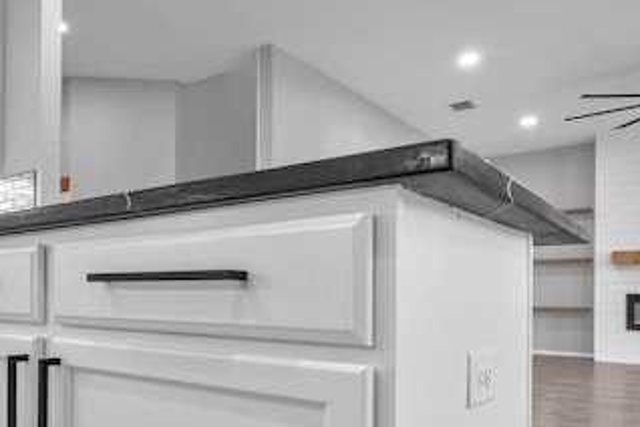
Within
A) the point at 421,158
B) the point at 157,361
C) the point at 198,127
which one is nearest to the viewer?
the point at 421,158

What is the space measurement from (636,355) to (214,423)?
8.23 metres

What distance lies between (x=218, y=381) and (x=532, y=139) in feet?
27.4

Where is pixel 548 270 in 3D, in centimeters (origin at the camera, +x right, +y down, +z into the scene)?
(299, 84, 895)

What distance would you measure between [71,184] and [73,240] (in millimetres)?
4403

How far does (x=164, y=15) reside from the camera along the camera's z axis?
4233 mm

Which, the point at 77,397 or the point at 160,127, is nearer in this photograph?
the point at 77,397

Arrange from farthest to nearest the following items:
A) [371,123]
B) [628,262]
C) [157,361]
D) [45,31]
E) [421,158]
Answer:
[628,262], [371,123], [45,31], [157,361], [421,158]

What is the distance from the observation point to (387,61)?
5497 millimetres

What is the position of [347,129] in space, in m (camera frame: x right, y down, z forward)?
(0.21, -0.76, 6.04)

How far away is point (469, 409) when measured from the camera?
2.90 feet

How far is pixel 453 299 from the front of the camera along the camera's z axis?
84 centimetres

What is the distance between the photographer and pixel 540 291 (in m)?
8.89

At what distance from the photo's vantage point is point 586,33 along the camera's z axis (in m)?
5.25

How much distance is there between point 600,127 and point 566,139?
554 mm

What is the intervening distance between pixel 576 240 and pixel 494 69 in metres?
4.84

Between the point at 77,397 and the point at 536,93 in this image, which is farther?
the point at 536,93

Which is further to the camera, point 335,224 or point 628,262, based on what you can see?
point 628,262

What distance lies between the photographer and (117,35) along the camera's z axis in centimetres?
448

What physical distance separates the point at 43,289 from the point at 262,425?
0.53m

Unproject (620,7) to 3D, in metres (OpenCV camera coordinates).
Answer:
(1.96, -1.35, 4.86)

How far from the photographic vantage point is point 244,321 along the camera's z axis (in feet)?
2.48

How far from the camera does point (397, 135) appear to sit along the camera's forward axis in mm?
7260
